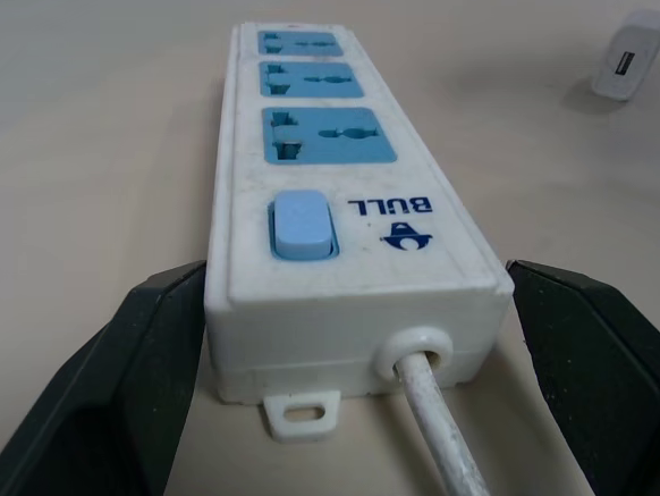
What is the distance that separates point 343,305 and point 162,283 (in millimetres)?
33

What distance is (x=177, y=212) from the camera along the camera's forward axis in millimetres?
140

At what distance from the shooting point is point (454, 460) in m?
0.07

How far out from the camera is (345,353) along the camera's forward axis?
0.09m

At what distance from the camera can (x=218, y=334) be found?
0.257 ft

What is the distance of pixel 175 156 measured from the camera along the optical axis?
0.17 metres

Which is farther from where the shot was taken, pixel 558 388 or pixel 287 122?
pixel 287 122

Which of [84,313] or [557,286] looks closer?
[557,286]

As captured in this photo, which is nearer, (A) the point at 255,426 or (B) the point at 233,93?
(A) the point at 255,426

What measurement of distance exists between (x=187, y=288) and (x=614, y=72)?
0.24 metres

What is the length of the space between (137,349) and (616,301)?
0.08 m

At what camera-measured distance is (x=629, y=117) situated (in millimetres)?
213

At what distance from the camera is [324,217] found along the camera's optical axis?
0.286 feet

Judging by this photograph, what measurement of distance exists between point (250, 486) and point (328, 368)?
26 mm

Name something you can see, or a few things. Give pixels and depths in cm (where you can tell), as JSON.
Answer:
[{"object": "power strip", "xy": [340, 198], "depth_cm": 9.8}, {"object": "cord", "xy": [442, 434]}, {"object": "white charger", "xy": [631, 53], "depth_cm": 21.7}]

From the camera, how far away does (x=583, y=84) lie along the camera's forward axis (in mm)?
243

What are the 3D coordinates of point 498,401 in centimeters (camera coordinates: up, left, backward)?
(-3.4, -3.7, -9.9)

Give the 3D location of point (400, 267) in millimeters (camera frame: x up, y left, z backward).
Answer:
(-4, -13, -83)
